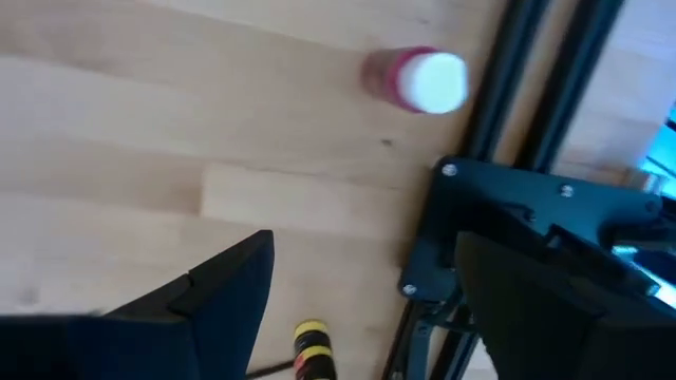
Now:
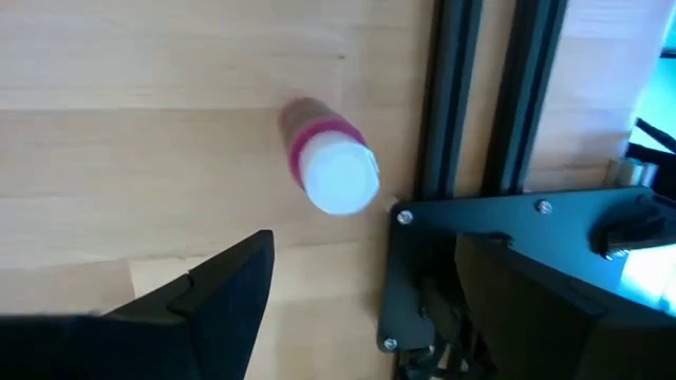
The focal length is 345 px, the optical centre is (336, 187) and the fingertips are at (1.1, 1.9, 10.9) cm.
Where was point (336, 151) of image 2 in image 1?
[437, 61]
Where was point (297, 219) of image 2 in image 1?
[355, 156]
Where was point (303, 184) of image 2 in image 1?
[402, 95]
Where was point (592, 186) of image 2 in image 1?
[610, 185]
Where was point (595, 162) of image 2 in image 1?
[614, 167]
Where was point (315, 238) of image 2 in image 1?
[365, 177]
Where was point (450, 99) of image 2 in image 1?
[505, 80]
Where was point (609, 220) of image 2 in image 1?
[620, 218]
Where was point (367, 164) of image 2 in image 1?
[460, 73]
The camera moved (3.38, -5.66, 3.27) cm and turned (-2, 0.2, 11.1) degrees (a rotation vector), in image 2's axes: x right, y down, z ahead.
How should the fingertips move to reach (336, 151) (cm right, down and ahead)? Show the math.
Same point in image 1: (437, 61)
Lens distortion: small
With the camera's turn undone = (437, 61) rotated by (2, -0.2, -11.1) degrees = (409, 30)
Disparity in y = 30 - 151 = -121 px
Pixels from centre = 30 - 187 = -157 px
Depth = (focal length * move down - pixels from centre * move ahead) / disparity = (345 * (-5.66) - (-157) * 3.27) / (-121) = (-1952.7 - (-513.39)) / (-121) = -1439.31 / (-121) = 11.9 cm
Right of the camera = (x - centre x) * depth / focal length = (336 - 336) * 11.9 / 345 = 0.0 cm
Down from the camera = (y - centre y) * depth / focal length = (151 - 187) * 11.9 / 345 = -1.2 cm
Offset = (right, down, depth) - fingertips = (0.0, -1.2, 11.9) - (1.1, 1.9, 10.9) = (-1.1, -3.1, 1.0) cm
Between the fingers? no
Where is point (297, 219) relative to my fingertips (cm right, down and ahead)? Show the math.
Same point in image 1: (355, 156)
Lens distortion: small
With the camera's turn undone = (355, 156) rotated by (2, -0.2, -11.1) degrees = (346, 141)
Disparity in y = 141 - 219 = -78 px
Pixels from centre = 141 - 187 = -46 px
Depth = (focal length * move down - pixels from centre * move ahead) / disparity = (345 * (-5.66) - (-46) * 3.27) / (-78) = (-1952.7 - (-150.42)) / (-78) = -1802.28 / (-78) = 23.1 cm
Right of the camera = (x - centre x) * depth / focal length = (297 - 336) * 23.1 / 345 = -2.6 cm
Down from the camera = (y - centre y) * depth / focal length = (219 - 187) * 23.1 / 345 = 2.1 cm
Offset = (right, down, depth) - fingertips = (-2.6, 2.1, 23.1) - (1.1, 1.9, 10.9) = (-3.7, 0.2, 12.2) cm
Between the fingers? no
